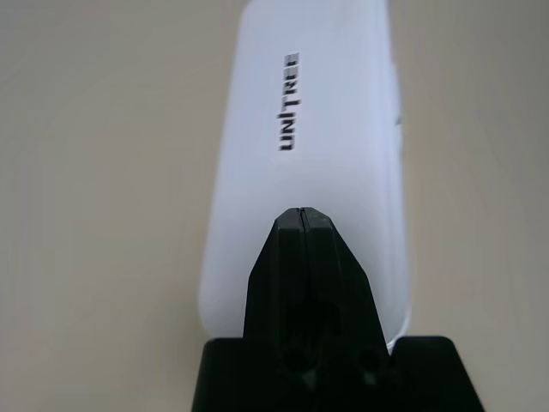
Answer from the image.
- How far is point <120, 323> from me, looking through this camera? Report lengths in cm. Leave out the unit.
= 15.4
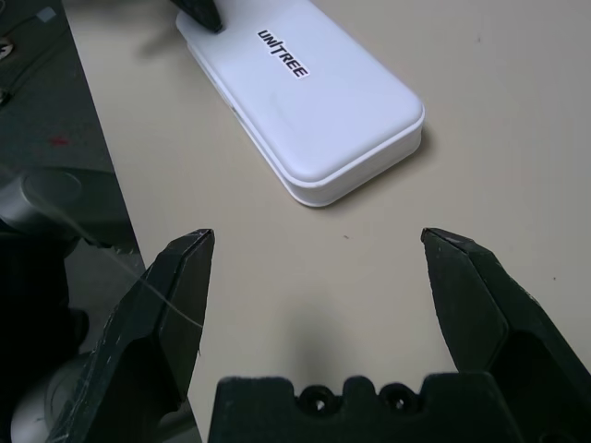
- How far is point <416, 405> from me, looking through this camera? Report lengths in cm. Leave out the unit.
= 6.1
